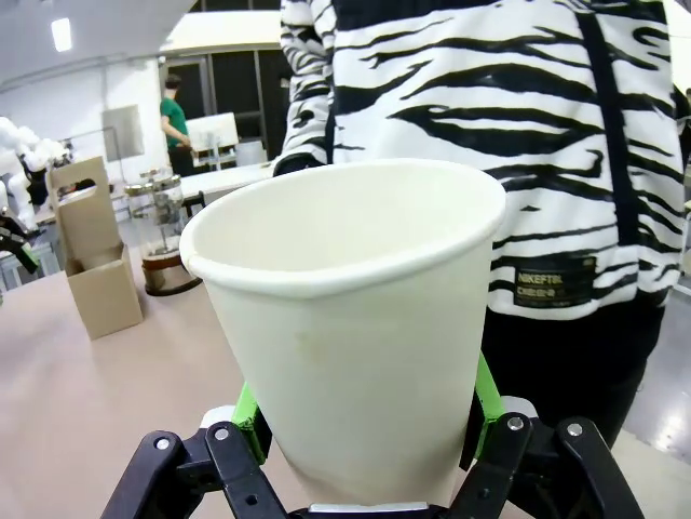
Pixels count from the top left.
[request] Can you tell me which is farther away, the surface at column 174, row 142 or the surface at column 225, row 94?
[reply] the surface at column 225, row 94
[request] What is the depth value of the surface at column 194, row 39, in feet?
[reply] ~16.8 feet
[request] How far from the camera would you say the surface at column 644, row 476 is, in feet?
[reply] ~3.0 feet
